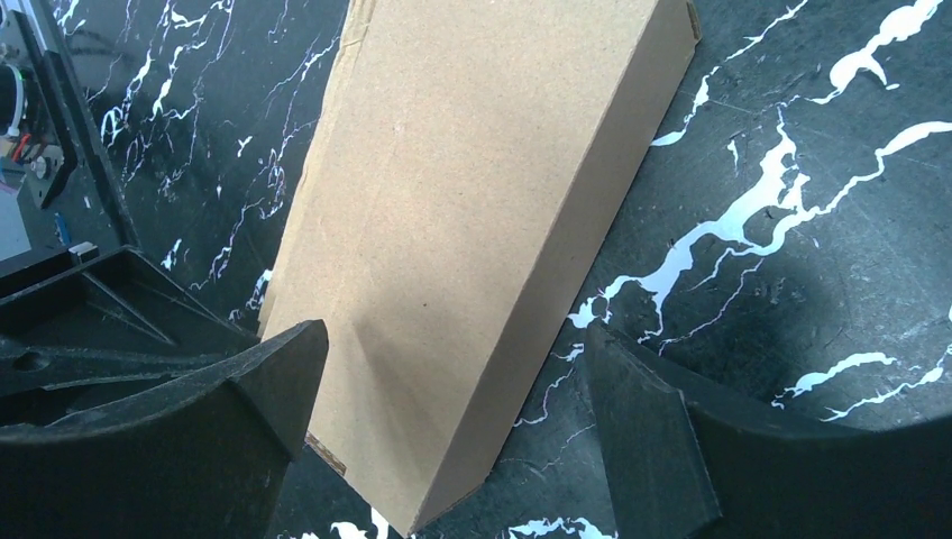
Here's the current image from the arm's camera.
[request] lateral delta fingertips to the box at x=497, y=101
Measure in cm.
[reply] 1.4 centimetres right
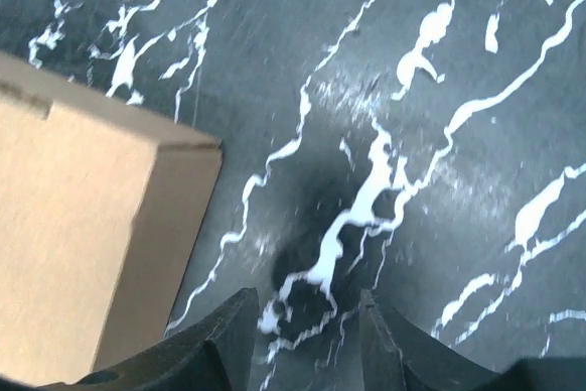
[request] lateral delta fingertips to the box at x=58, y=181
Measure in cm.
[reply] 6.5 centimetres left
